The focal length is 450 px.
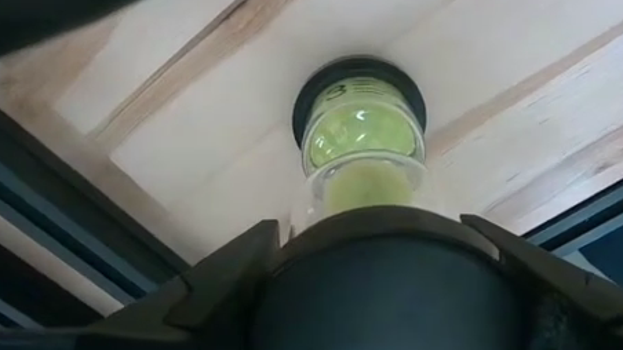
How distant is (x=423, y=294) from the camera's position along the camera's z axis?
73 mm

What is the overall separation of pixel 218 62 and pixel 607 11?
0.426 feet

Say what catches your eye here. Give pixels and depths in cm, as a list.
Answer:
- green content [360, 126]: 12.8 cm

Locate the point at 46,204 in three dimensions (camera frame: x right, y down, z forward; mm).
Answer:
(-95, 10, 165)

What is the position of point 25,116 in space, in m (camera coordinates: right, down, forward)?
(-0.105, -0.022, 0.167)

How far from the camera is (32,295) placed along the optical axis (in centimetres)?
19.6

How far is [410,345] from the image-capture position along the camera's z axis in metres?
0.077

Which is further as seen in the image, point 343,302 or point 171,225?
point 171,225

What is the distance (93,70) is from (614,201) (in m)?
0.204

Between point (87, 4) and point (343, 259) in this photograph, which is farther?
point (87, 4)

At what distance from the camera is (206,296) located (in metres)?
0.068

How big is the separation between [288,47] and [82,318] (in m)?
0.155

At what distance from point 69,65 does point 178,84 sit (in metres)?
0.037

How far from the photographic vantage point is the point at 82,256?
0.177 m

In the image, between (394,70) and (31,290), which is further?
(31,290)

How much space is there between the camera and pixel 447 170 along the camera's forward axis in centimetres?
17.1

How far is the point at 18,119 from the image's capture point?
16.8cm

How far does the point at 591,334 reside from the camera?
0.060 meters
